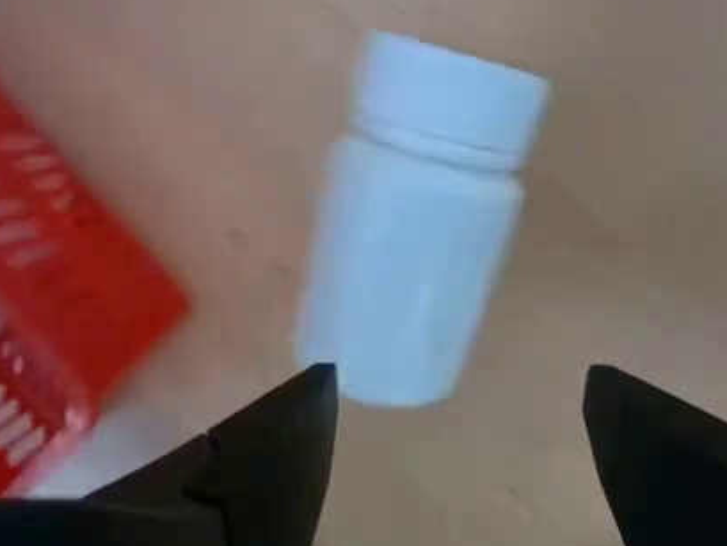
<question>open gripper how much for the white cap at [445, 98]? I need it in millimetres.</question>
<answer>17 mm</answer>
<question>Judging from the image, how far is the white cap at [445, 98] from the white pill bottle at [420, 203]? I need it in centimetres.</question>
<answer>2 cm</answer>
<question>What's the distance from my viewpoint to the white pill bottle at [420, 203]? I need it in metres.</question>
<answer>0.11 m</answer>
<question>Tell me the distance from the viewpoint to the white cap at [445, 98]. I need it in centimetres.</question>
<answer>11 cm</answer>
